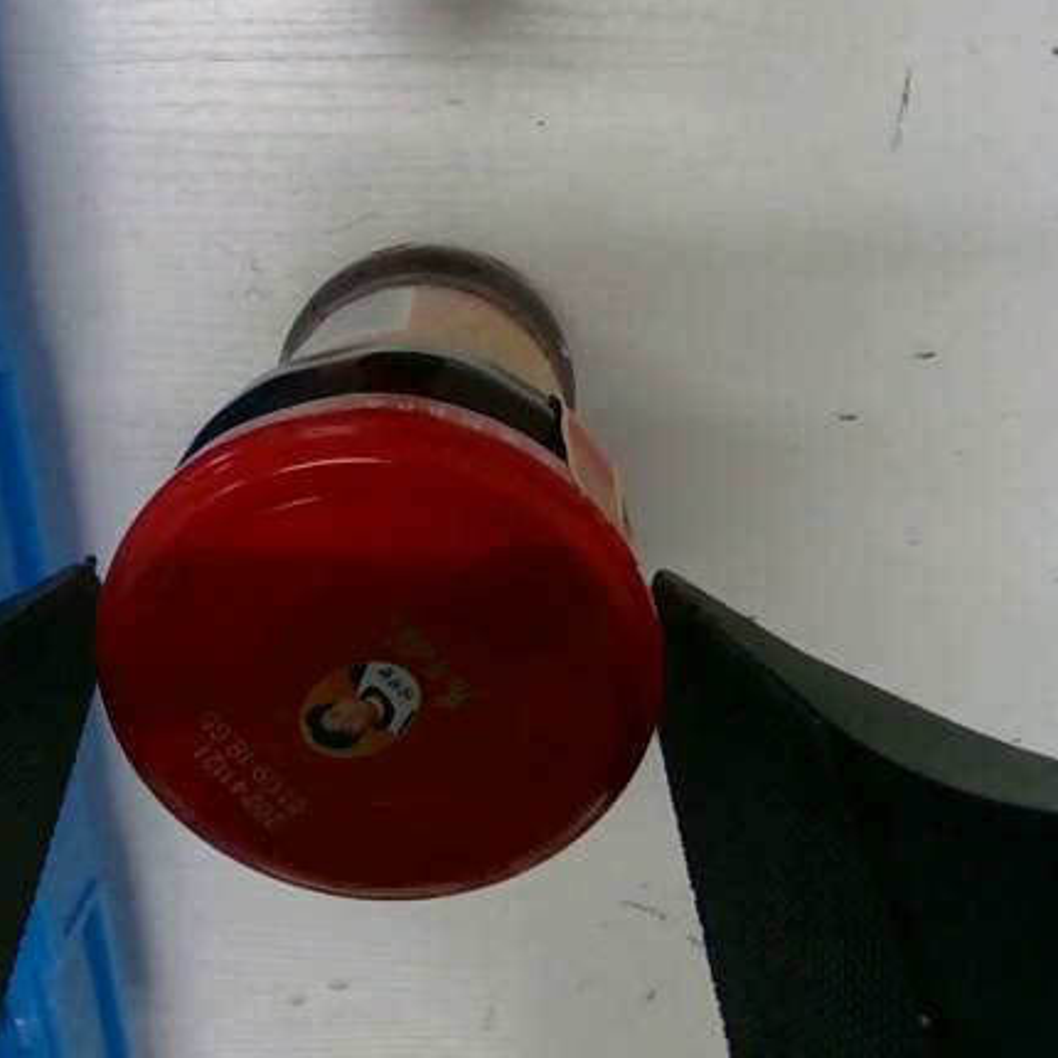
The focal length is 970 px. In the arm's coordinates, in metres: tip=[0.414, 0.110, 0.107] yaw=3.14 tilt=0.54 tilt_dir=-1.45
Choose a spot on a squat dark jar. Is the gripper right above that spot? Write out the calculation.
Squat dark jar: pixel (377, 690)
Spot straight below the gripper: (370, 589)
Offset right in the image ≈ 0.006 m
Offset up in the image ≈ 0.007 m, ignoring height (the point only appears below the landing spot because of the viewpoint)
Image right, in the arm's axes = (cos(yaw), sin(yaw)) = (cos(3.14), sin(3.14)) = (-1.000, 0.002)
Image up, in the arm's axes = (-sin(yaw), cos(yaw)) = (-0.002, -1.000)
Move = offset right × image right + offset up × image up = 0.006 × (-1.000, 0.002) + 0.007 × (-0.002, -1.000) = (-0.006, -0.007) m
Target = tip + move = (0.414, 0.110) + (-0.006, -0.007) = (0.408, 0.103) m
Length of the move = √((-0.006)² + (-0.007)²) = 0.009 m
Lined up (within 0.02 m)? 0.009 < 0.02, so yes
